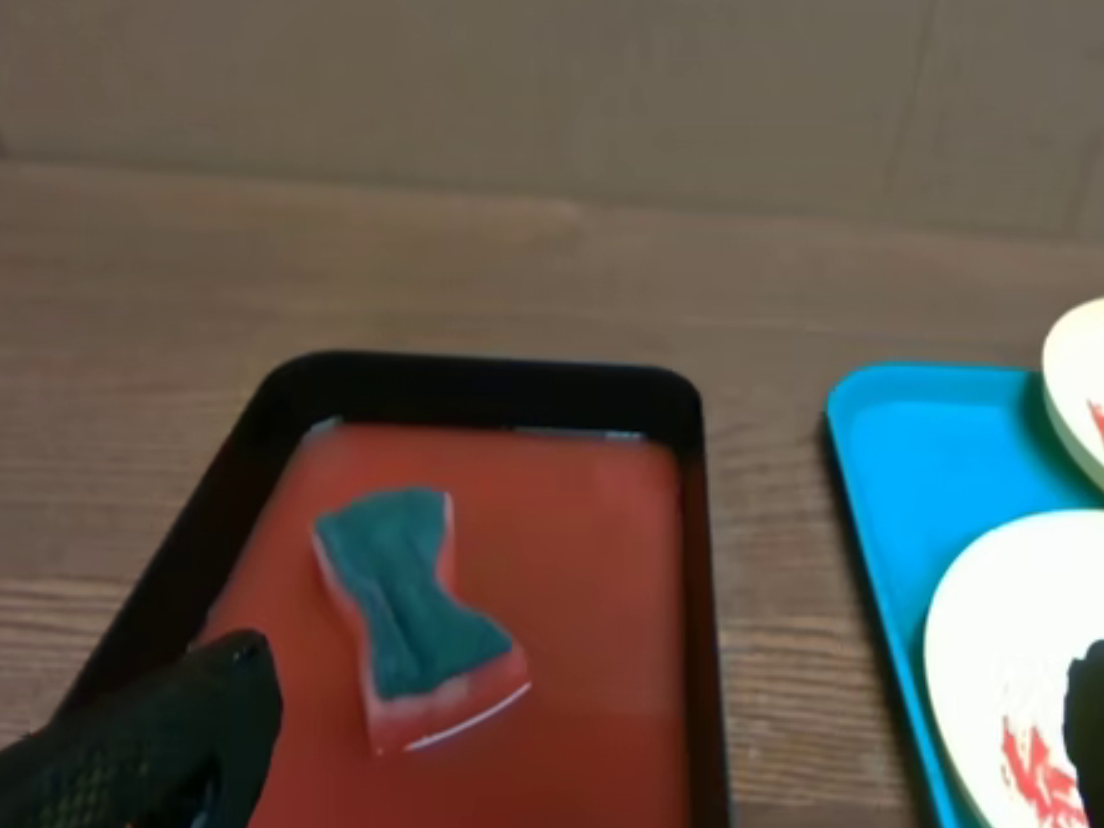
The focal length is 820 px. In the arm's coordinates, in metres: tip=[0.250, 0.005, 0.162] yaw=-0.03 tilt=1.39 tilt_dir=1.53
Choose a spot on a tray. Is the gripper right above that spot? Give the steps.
Tray: at (954, 460)
Spot straight below the gripper: below the picture
Offset right in the picture ≈ 0.151 m
Offset up in the picture ≈ 0.241 m
Picture right, in the arm's axes = (cos(yaw), sin(yaw)) = (cos(-0.03), sin(-0.03)) = (1.000, -0.030)
Picture up, in the arm's axes = (-sin(yaw), cos(yaw)) = (0.030, 1.000)
Move = offset right * picture right + offset up * picture up = 0.151 * (1.000, -0.030) + 0.241 * (0.030, 1.000) = (0.158, 0.236) m
Goal = tip + move = (0.250, 0.005) + (0.158, 0.236) = (0.408, 0.241) m
Distance to move = sqrt(0.158^2 + 0.236^2) = 0.284 m
Lined up (within 0.02 m)? 0.284 >= 0.02, so no
